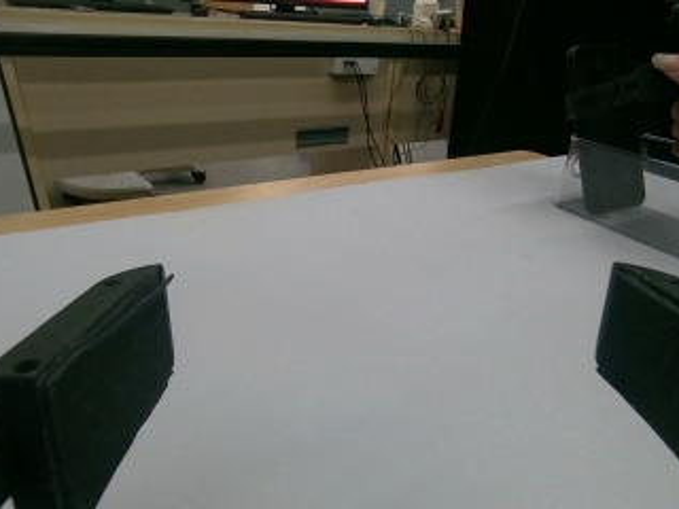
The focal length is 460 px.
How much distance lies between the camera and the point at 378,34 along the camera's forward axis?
59.86 inches

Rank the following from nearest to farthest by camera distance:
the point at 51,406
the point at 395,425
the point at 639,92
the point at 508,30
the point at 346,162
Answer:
the point at 51,406 < the point at 395,425 < the point at 639,92 < the point at 508,30 < the point at 346,162

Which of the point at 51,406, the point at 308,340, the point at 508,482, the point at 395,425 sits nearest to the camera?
the point at 51,406

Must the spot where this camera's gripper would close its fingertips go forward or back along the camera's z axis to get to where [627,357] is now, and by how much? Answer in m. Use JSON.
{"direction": "back", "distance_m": 0.025}

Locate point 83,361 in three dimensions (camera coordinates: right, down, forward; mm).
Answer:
(-36, 15, 63)

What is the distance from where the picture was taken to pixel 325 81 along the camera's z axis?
1559mm

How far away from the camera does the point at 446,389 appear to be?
0.781ft

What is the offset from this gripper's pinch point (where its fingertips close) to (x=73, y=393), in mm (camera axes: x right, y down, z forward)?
(-44, 11, -53)

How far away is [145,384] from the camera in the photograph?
8.2 centimetres

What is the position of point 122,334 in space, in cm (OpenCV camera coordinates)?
(-3.5, 1.3, 7.3)

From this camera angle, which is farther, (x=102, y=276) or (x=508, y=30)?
(x=508, y=30)

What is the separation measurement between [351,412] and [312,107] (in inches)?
58.37

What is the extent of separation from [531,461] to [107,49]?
3.472 feet

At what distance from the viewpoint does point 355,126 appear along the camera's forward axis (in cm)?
170.0

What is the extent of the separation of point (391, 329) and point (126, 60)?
1.282 metres

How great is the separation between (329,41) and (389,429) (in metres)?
1.139

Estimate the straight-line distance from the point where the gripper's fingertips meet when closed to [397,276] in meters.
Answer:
0.227

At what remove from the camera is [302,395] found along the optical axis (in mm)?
228

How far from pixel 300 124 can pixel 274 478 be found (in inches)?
59.23

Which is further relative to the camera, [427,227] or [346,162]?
[346,162]

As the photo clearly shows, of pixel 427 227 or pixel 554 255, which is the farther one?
pixel 427 227

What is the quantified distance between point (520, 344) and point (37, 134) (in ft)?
4.521

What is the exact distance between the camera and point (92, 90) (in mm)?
1241

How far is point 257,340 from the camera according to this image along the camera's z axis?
26.4 cm

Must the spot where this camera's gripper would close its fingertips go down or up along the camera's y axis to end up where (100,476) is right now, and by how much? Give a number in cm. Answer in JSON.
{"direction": "down", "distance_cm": 2.6}

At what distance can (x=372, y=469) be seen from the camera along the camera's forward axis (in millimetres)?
193

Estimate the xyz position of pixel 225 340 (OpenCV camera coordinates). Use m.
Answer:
(-0.065, 0.049, 0.261)
